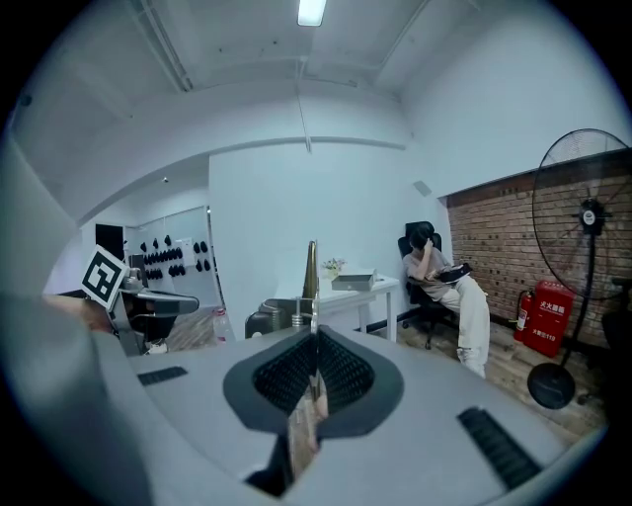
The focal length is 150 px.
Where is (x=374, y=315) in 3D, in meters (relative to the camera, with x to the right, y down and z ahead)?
(0.648, 0.711, 1.565)

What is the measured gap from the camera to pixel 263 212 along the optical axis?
1.329 metres

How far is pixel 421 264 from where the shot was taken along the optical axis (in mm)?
1160

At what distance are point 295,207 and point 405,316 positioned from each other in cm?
181.6

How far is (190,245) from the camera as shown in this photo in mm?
2885

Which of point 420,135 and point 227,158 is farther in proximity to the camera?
point 420,135

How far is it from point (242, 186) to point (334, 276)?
47.48 inches

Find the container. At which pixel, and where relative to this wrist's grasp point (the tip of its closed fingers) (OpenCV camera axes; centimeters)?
[355,283], offset (22.5, 12.2, 74.4)

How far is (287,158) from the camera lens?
4.431 feet

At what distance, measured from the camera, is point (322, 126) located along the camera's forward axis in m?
1.342

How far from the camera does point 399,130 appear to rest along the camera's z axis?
1502 mm

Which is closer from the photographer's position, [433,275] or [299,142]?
[433,275]

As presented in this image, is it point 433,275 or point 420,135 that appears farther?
point 420,135

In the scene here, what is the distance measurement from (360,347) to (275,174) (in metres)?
1.571

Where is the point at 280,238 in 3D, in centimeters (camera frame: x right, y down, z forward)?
(-34.4, -13.6, 136.3)

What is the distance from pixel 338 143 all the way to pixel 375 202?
78.1cm

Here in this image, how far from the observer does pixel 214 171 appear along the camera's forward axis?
1225 millimetres

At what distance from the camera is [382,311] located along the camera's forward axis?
158.4 cm
